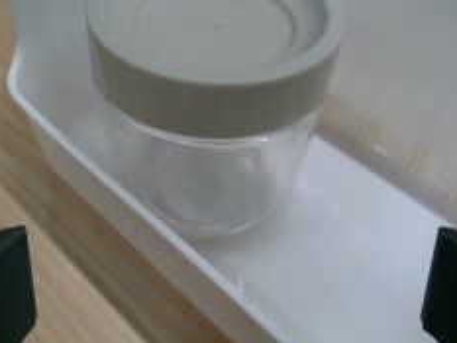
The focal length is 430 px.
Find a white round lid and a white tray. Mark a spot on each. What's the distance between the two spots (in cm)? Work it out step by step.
White round lid: at (214, 53), depth ≈ 12.5 cm
White tray: at (306, 285), depth ≈ 17.4 cm
Difference across the image ≈ 8.6 cm
Depth difference = 17.4 − 12.5 = 4.9 cm
Straight-line distance = √(difference across the image² + depth difference²) = √(8.6² + 4.9²) = 9.9 cm
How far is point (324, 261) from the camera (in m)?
0.180
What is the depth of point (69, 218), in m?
0.190
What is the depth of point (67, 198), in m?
0.196
